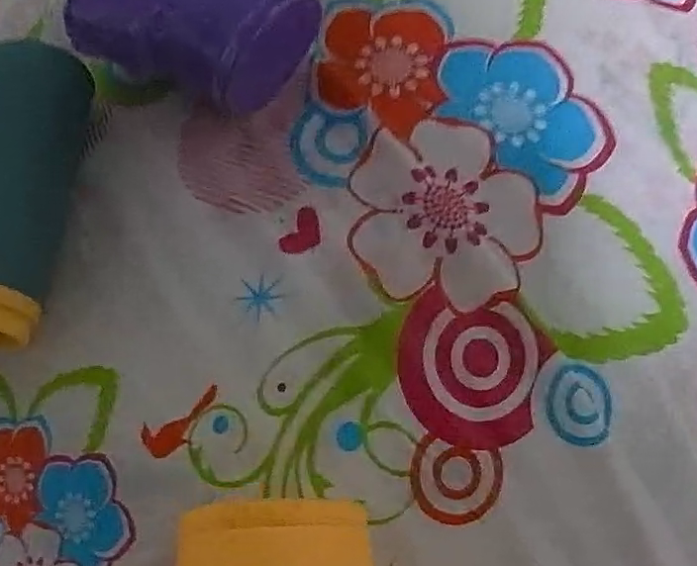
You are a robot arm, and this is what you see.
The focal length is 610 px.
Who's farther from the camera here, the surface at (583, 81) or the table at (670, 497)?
The surface at (583, 81).
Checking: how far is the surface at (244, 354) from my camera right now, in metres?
0.198 metres.
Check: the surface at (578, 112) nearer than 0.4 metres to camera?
Yes.
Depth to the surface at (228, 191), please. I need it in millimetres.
217 millimetres.
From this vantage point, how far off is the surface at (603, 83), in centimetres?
22.8 centimetres.
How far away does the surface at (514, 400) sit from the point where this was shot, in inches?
7.5 inches.
